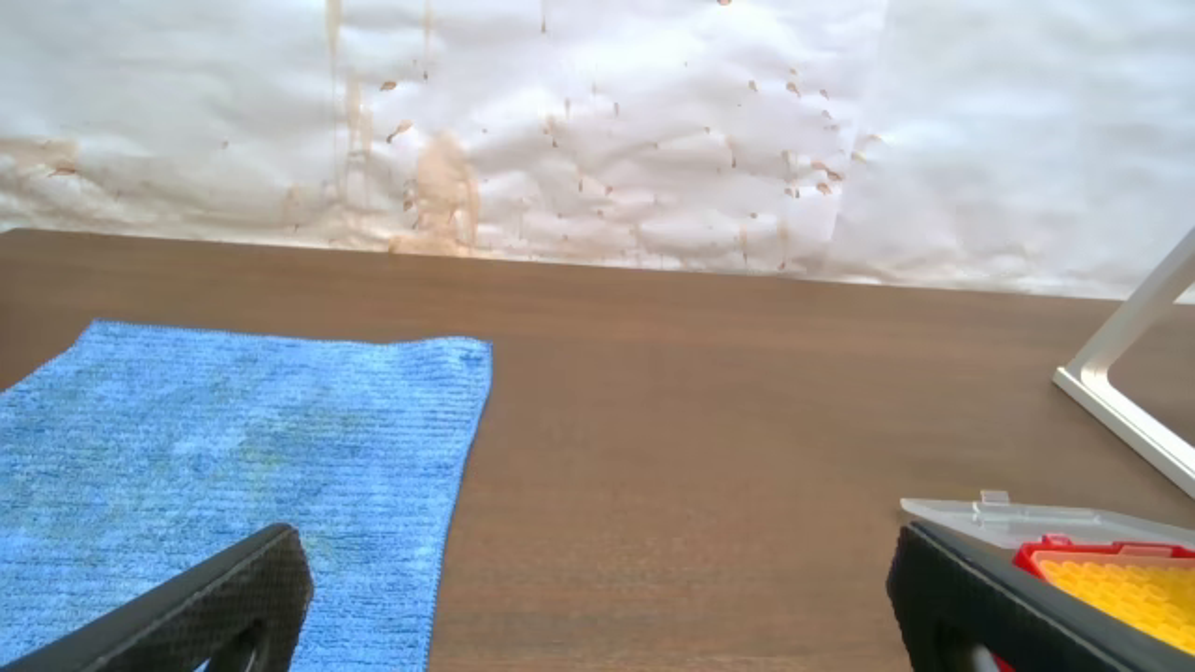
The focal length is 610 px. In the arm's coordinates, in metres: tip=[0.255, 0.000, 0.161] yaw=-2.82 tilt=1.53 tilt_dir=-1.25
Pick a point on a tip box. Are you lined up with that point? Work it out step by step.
Tip box: at (1121, 568)
Spot straight below the gripper: below the image
Offset right in the image ≈ 0.228 m
Offset up in the image ≈ 0.120 m
Image right, in the arm's axes = (cos(yaw), sin(yaw)) = (cos(-2.82), sin(-2.82)) = (-0.949, -0.316)
Image up, in the arm's axes = (-sin(yaw), cos(yaw)) = (0.316, -0.949)
Move = offset right × image right + offset up × image up = 0.228 × (-0.949, -0.316) + 0.120 × (0.316, -0.949) = (-0.178, -0.186) m
Goal = tip + move = (0.255, 0.000) + (-0.178, -0.186) = (0.077, -0.186) m
Length of the move = √((-0.178)² + (-0.186)²) = 0.257 m
Lined up (within 0.02 m)? 0.257 ≥ 0.02, so no
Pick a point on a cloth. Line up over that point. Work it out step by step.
Cloth: at (226, 469)
Spot straight below the gripper: below the image
Offset right in the image ≈ -0.197 m
Offset up in the image ≈ 0.176 m
Image right, in the arm's axes = (cos(yaw), sin(yaw)) = (cos(-2.82), sin(-2.82)) = (-0.949, -0.316)
Image up, in the arm's axes = (-sin(yaw), cos(yaw)) = (0.316, -0.949)
Move = offset right × image right + offset up × image up = -0.197 × (-0.949, -0.316) + 0.176 × (0.316, -0.949) = (0.243, -0.105) m
Goal = tip + move = (0.255, 0.000) + (0.243, -0.105) = (0.498, -0.105) m
Length of the move = √(0.243² + (-0.105)²) = 0.265 m
Lined up already (within 0.02 m)? 0.265 ≥ 0.02, so no
